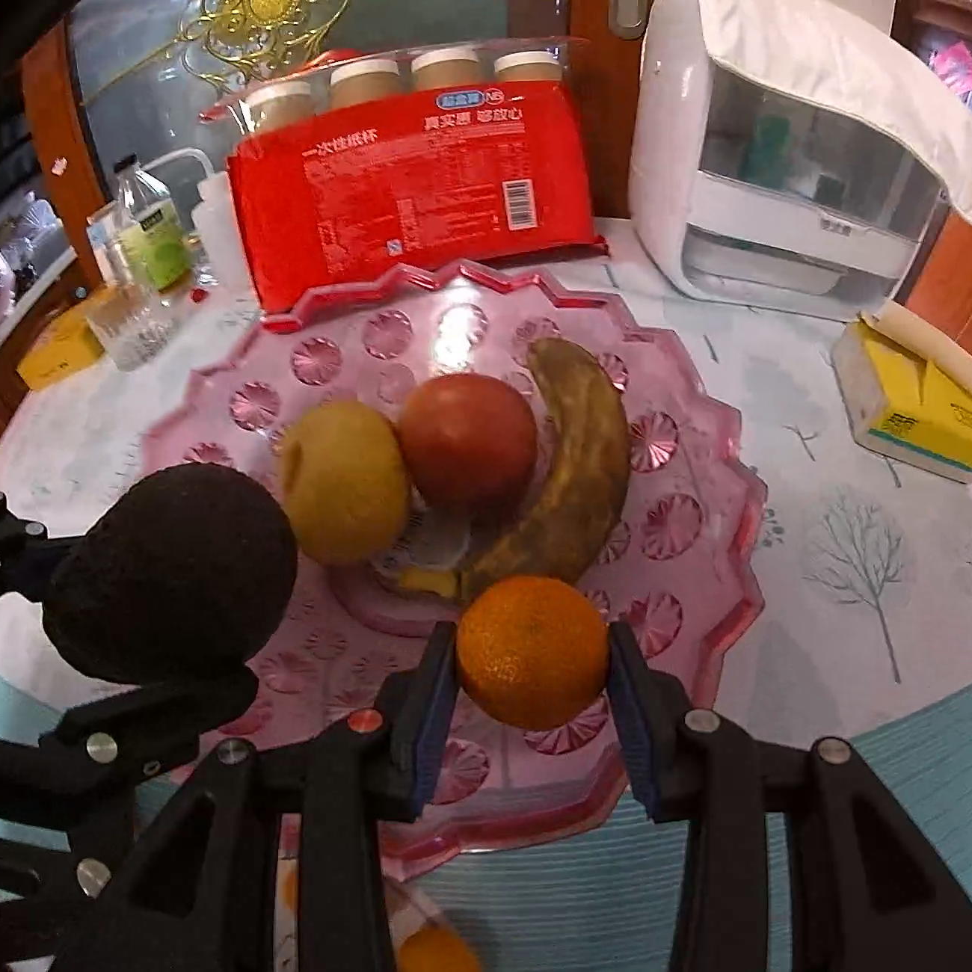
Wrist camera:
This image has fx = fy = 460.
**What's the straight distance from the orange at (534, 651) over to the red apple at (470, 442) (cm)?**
roughly 10.1 centimeters

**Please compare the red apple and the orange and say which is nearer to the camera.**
the orange

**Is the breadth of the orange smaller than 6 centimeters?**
yes

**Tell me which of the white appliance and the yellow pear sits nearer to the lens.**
the yellow pear

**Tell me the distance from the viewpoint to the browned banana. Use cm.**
roughly 17.4 centimeters

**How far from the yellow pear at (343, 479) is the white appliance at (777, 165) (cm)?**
roughly 34.0 centimeters

